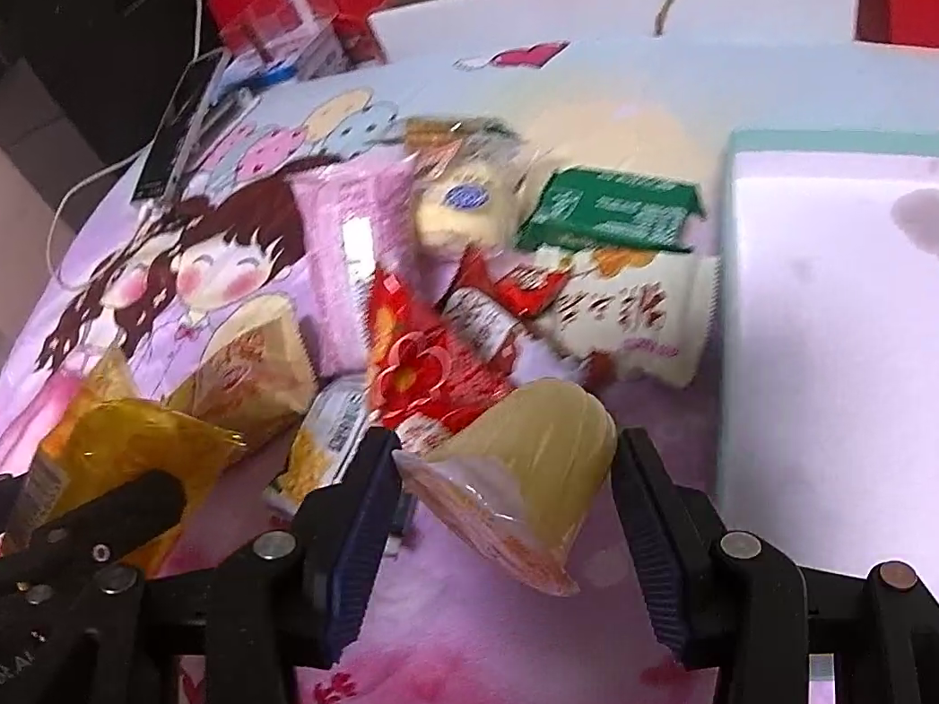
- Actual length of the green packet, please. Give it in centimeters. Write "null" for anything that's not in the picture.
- 7.8 cm.
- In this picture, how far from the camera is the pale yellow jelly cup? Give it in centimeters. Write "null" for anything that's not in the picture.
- Roughly 10.1 cm.
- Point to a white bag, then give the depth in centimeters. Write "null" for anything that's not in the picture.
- (626,327), 20.9 cm
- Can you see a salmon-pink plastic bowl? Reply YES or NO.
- NO
